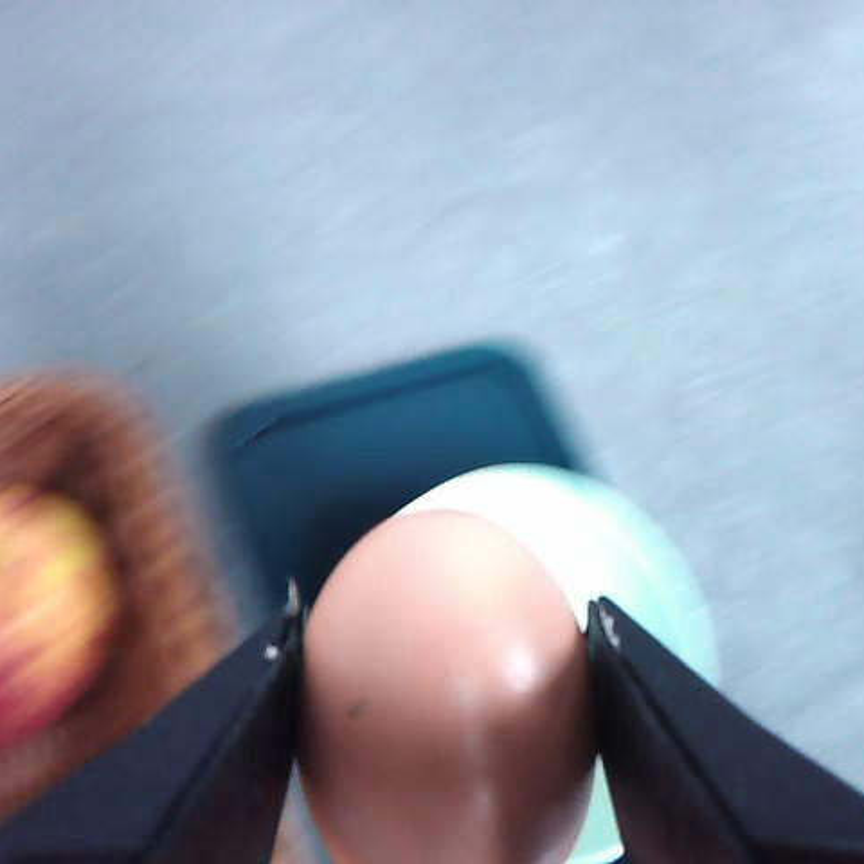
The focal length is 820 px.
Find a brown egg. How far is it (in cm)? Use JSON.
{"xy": [449, 737], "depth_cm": 9.5}
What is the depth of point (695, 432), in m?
0.44
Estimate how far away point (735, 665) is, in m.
0.38
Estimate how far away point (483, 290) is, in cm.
44.1
